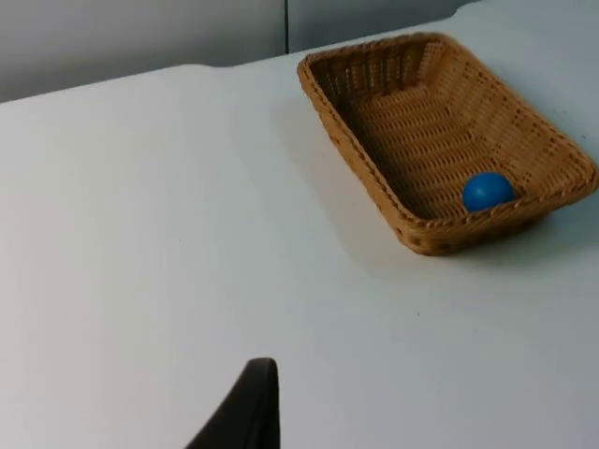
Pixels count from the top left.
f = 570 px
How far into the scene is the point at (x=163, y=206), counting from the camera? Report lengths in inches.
22.2 in.
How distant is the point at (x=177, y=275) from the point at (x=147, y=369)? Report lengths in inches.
3.7 in.
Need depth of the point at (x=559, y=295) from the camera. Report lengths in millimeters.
493 mm.
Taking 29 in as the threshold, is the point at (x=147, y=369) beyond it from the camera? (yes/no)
No.
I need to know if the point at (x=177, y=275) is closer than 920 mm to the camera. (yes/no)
Yes.
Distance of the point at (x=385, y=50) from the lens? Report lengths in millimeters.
657 mm.
